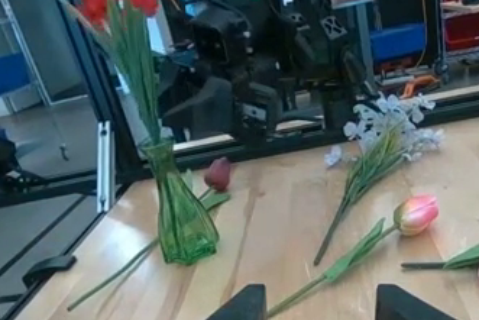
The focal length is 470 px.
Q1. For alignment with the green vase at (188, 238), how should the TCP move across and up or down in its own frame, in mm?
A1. 106 mm to the left and 133 mm down

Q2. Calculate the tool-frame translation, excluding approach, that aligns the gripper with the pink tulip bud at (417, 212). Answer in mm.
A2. 116 mm to the right and 89 mm down

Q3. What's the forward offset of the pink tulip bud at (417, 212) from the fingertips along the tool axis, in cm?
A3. 31.1 cm

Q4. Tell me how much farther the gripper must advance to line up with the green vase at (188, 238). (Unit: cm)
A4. 35.3 cm

